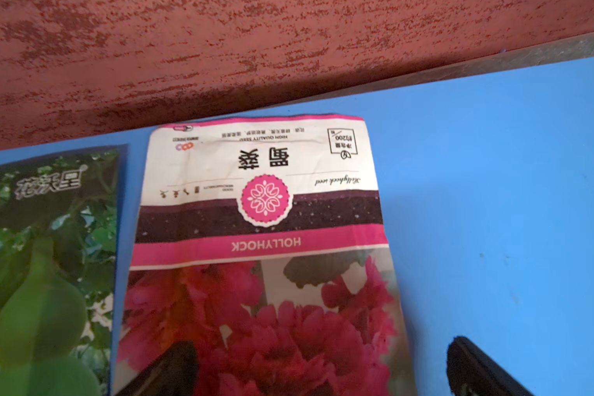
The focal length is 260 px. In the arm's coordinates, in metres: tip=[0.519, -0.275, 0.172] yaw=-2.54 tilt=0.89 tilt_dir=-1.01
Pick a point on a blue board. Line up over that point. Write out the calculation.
Blue board: at (538, 168)
Where the gripper would land: (320, 349)
Error right in the picture ≈ 0.117 m
Error up in the picture ≈ 0.080 m
Picture right, in the arm's axes = (cos(yaw), sin(yaw)) = (cos(-2.54), sin(-2.54)) = (-0.824, -0.566)
Picture up, in the arm's axes = (-sin(yaw), cos(yaw)) = (0.566, -0.824)
Move = error right × picture right + error up × picture up = 0.117 × (-0.824, -0.566) + 0.080 × (0.566, -0.824) = (-0.051, -0.132) m
Target = tip + move = (0.519, -0.275) + (-0.051, -0.132) = (0.468, -0.407) m
Distance to move = √((-0.051)² + (-0.132)²) = 0.142 m
Lined up before moving (within 0.02 m)? 0.142 ≥ 0.02, so no
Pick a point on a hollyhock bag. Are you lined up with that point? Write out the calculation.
Hollyhock bag: at (262, 273)
Where the gripper would land: (320, 349)
Error right in the picture ≈ -0.024 m
Error up in the picture ≈ 0.026 m
Picture right, in the arm's axes = (cos(yaw), sin(yaw)) = (cos(-2.54), sin(-2.54)) = (-0.824, -0.566)
Picture up, in the arm's axes = (-sin(yaw), cos(yaw)) = (0.566, -0.824)
Move = error right × picture right + error up × picture up = -0.024 × (-0.824, -0.566) + 0.026 × (0.566, -0.824) = (0.034, -0.008) m
Target = tip + move = (0.519, -0.275) + (0.034, -0.008) = (0.553, -0.283) m
Distance to move = √(0.034² + (-0.008)²) = 0.035 m
Lined up (within 0.02 m)? 0.035 ≥ 0.02, so no
